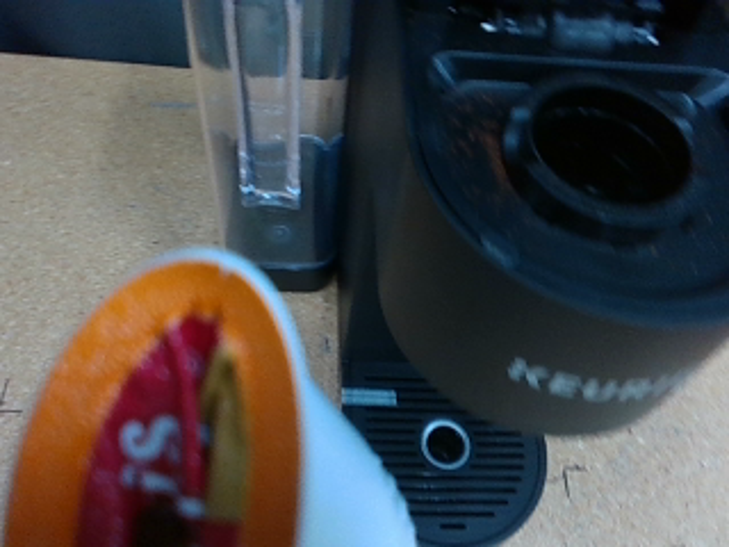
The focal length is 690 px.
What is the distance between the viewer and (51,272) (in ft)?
1.518

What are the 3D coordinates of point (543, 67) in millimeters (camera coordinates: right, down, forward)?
(53, -65, 220)

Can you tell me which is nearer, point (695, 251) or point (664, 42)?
point (695, 251)

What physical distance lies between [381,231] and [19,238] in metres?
0.334

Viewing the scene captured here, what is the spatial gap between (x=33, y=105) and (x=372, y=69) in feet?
1.256

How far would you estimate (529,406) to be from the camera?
0.214 m

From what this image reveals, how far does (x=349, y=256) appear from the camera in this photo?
1.239 ft

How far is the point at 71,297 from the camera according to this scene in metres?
0.454

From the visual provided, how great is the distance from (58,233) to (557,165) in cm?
37.1

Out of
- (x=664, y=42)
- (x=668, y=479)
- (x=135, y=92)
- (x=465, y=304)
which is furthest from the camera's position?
(x=135, y=92)

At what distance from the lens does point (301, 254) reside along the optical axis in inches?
17.71

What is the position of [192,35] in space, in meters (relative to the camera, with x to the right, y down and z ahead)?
(-0.082, -0.107, 0.315)

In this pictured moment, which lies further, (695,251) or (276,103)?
(276,103)

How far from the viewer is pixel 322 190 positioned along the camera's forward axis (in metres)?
0.402

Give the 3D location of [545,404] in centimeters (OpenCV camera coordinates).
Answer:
(5.1, 4.0, 21.0)

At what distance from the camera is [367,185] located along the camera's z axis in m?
0.292

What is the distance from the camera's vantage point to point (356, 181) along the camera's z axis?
32.8 centimetres

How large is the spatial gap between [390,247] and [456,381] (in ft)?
0.158

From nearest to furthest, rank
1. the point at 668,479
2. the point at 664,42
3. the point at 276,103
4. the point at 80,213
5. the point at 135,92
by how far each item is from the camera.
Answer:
the point at 664,42 < the point at 276,103 < the point at 668,479 < the point at 80,213 < the point at 135,92

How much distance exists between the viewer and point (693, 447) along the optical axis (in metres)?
0.448

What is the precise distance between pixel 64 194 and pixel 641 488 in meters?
0.431

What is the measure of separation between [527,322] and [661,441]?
0.315 metres

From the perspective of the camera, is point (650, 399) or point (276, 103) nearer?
point (650, 399)
